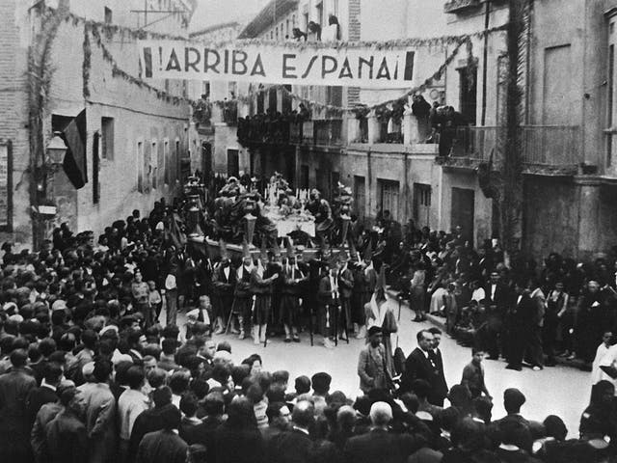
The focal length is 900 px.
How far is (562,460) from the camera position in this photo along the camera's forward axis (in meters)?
6.34

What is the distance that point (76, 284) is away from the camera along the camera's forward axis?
1180 centimetres

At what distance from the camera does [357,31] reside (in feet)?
90.0

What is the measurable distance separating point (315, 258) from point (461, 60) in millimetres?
7875

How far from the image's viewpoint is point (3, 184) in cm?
1725

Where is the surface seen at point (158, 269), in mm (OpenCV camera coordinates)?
(-2616, 665, 15758)

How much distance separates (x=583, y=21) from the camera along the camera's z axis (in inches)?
638

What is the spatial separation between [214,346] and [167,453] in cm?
348

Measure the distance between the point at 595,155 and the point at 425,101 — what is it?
23.5 feet

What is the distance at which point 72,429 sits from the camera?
269 inches

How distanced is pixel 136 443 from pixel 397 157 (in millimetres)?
17870

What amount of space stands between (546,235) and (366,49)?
5094 mm

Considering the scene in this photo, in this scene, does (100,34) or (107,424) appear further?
(100,34)

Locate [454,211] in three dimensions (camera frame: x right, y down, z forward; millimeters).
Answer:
(3385, -458, 20922)

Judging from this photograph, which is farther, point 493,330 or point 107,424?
point 493,330

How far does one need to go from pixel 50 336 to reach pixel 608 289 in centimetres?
757

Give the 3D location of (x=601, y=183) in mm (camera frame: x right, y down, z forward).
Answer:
(5147, -839, 15883)

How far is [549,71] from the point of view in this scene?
17.5 m

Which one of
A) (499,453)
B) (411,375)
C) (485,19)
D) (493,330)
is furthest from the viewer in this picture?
(485,19)

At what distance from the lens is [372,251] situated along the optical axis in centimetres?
1917

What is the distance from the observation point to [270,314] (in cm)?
1508

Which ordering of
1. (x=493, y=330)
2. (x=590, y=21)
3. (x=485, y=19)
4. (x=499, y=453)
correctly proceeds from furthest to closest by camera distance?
(x=485, y=19) → (x=590, y=21) → (x=493, y=330) → (x=499, y=453)

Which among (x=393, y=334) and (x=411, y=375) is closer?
(x=411, y=375)
